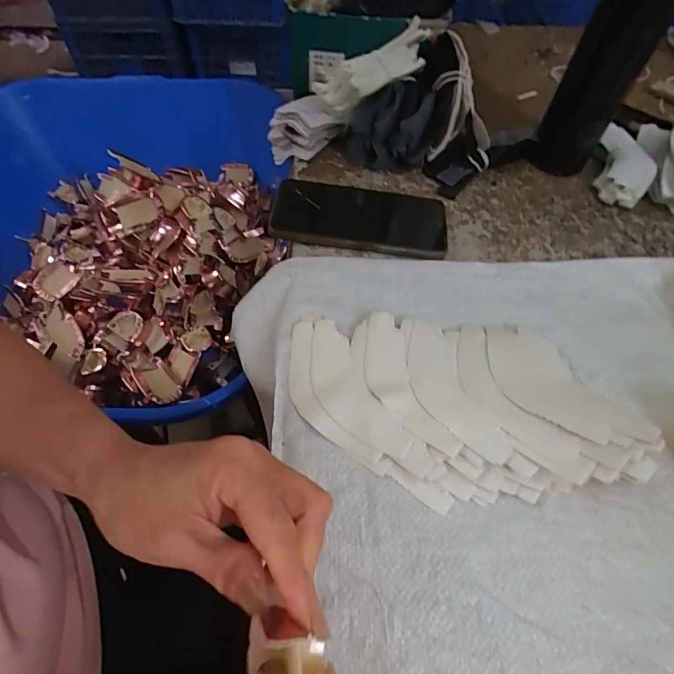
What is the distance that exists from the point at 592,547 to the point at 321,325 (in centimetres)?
22.9

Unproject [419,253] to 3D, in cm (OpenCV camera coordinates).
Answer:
(7.4, -7.5, 38.2)

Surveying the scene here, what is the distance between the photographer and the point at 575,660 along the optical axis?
22.7 cm

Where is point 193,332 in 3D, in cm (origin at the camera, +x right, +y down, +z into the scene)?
(-16.2, -0.5, 47.8)

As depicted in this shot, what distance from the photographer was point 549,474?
10.56 inches

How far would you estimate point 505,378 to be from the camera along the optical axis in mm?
299

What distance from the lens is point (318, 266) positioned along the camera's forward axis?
36.6 cm

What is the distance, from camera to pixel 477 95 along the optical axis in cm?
56.5

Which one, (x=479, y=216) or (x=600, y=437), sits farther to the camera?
(x=479, y=216)

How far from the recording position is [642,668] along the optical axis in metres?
0.227

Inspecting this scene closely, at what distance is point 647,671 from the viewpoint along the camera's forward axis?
226mm

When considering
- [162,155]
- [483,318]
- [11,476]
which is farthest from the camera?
[162,155]

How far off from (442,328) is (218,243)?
28.1cm

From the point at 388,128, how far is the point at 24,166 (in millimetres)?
636

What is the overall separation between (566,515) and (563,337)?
0.143 metres

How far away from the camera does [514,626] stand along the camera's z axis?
235 millimetres

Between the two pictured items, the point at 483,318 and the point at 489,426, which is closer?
the point at 489,426

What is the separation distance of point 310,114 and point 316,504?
40.8 centimetres

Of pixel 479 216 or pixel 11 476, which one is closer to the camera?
pixel 11 476

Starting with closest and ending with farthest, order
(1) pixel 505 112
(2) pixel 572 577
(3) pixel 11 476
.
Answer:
(2) pixel 572 577 < (3) pixel 11 476 < (1) pixel 505 112

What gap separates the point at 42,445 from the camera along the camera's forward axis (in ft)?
0.726

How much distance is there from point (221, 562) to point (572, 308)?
33.6 centimetres

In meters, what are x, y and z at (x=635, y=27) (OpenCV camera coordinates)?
(0.251, -0.260, 0.356)
